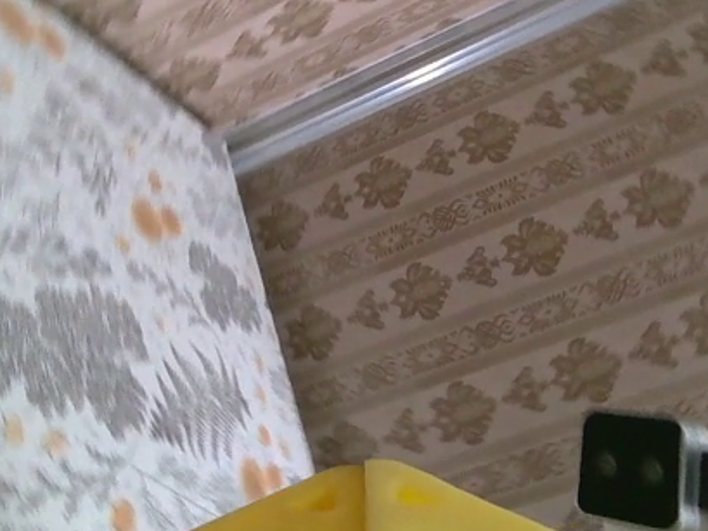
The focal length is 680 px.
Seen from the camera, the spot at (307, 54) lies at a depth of 76 centimetres.
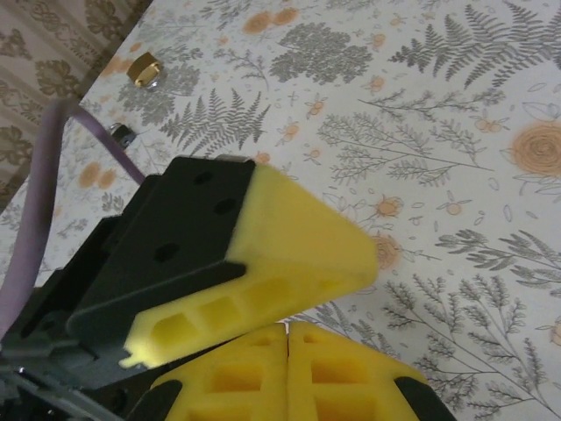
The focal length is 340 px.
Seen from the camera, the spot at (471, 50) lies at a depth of 31 centimetres.
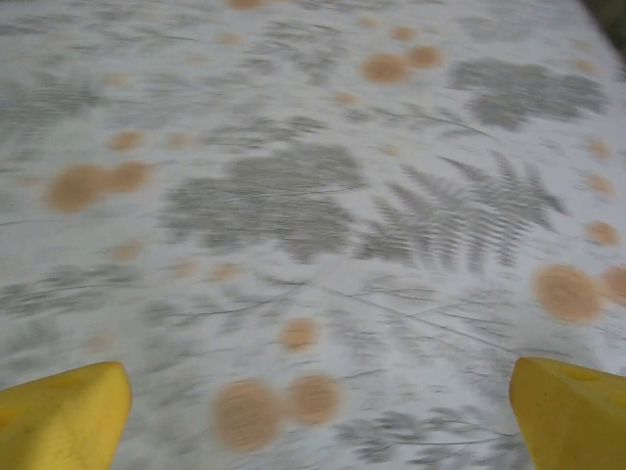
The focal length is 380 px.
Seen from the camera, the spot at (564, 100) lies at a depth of 32 centimetres.
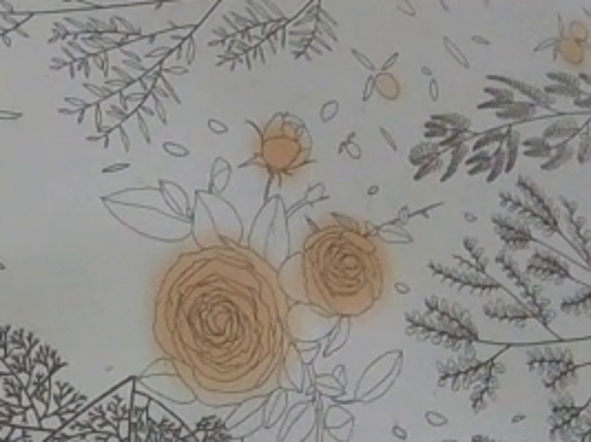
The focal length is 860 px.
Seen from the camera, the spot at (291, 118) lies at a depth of 26 centimetres.
